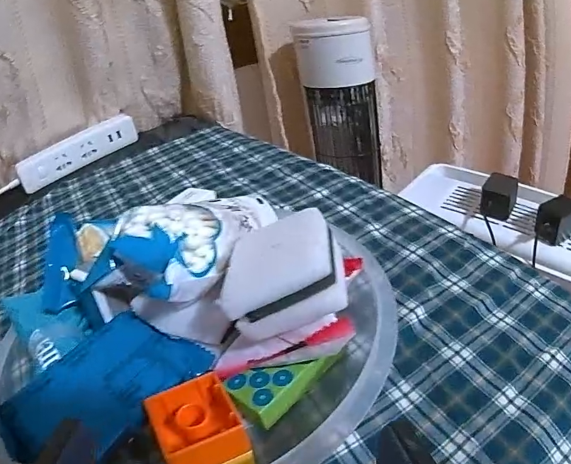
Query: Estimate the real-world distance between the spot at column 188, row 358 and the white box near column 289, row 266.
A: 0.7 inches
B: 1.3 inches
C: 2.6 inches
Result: C
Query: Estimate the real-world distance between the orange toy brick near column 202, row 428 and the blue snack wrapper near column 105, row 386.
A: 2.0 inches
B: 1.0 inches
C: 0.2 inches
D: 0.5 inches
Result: A
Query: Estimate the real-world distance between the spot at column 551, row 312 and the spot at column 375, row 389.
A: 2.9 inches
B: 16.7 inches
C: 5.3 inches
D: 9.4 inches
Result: C
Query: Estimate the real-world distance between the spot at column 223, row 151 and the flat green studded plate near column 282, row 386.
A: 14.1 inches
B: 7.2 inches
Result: A
